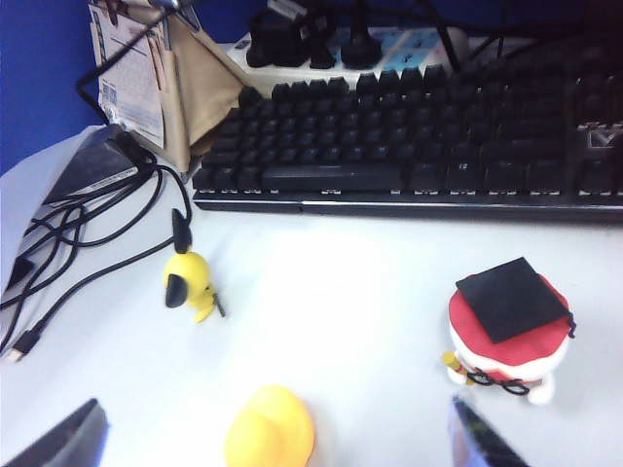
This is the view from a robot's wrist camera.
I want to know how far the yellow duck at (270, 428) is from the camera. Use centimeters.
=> 20.7 centimeters
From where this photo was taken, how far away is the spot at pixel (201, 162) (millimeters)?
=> 392 millimeters
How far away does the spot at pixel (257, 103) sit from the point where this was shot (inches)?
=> 16.6 inches
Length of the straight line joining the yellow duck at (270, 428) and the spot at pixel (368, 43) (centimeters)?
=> 34.8 centimeters
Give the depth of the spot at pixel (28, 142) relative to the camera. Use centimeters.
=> 44.9 centimeters
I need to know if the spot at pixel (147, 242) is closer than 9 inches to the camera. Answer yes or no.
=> no
